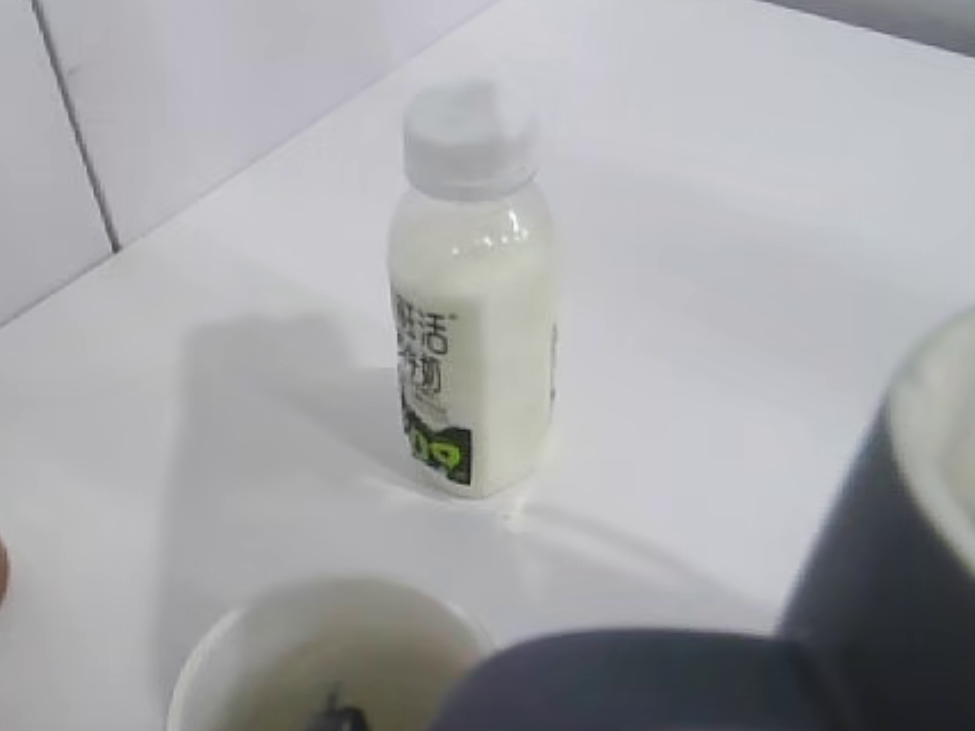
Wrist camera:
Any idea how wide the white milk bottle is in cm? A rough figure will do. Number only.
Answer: 5
